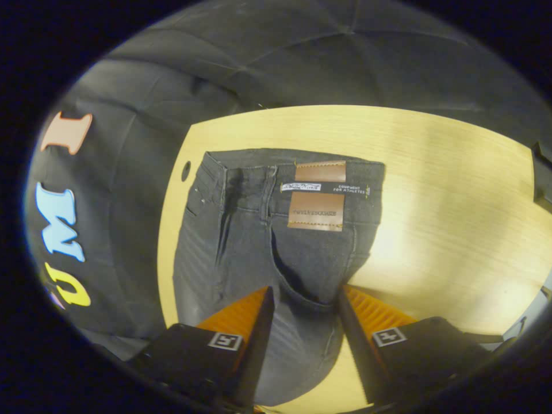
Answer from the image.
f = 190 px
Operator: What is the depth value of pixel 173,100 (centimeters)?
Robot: 49.1 cm, roughly.
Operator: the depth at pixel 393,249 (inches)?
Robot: It's about 4.6 in away.
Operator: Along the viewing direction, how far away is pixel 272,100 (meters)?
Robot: About 0.604 m from the camera.
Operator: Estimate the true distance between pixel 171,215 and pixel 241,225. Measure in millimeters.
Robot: The distance is about 356 mm.
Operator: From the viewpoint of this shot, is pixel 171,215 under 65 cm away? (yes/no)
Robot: yes
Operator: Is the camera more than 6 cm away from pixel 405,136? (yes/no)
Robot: yes
